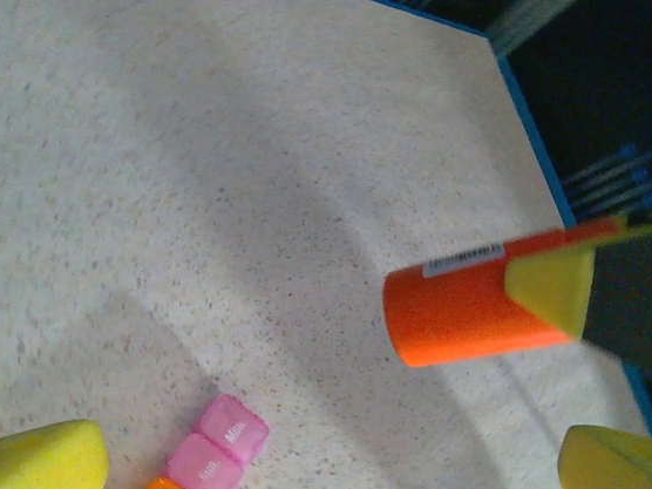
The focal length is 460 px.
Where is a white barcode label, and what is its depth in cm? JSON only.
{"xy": [487, 252], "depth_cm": 21.6}
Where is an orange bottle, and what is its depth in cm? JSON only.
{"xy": [450, 311], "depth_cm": 21.3}
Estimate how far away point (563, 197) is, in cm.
67.4
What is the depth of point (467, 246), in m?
0.497
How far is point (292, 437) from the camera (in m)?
0.318
